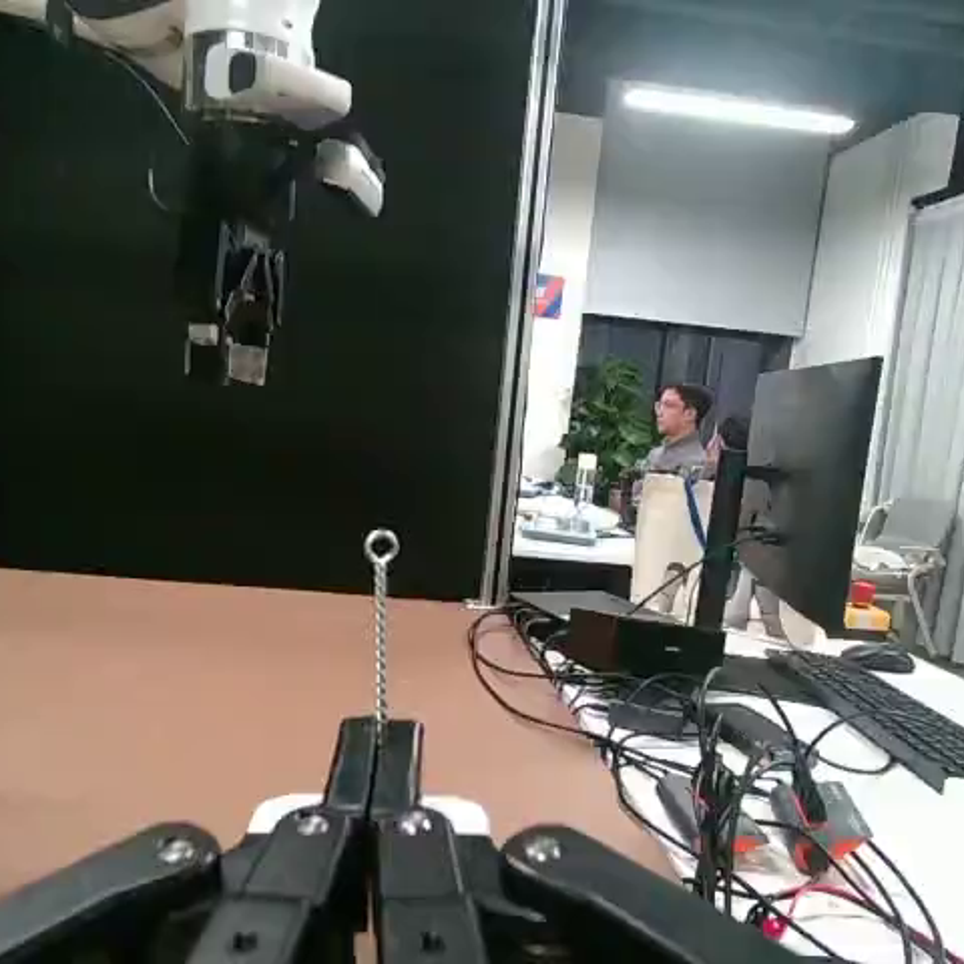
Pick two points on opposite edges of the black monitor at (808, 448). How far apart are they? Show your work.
Real span: about 31.6 cm
Endpoints: (785, 602), (821, 365)
Apparent span = sqrt((821 - 785)^2 + (602 - 365)^2) = 240 px
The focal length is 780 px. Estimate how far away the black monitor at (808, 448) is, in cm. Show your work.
Depth = focal length * real span / apparent span = 780 * 31.6 / 240 = 102.7 cm
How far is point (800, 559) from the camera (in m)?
1.00
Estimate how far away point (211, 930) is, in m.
0.08
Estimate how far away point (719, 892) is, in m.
0.57
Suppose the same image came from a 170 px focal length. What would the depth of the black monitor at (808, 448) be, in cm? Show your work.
Depth = focal length * real span / apparent span = 170 * 31.6 / 240 = 22.4 cm
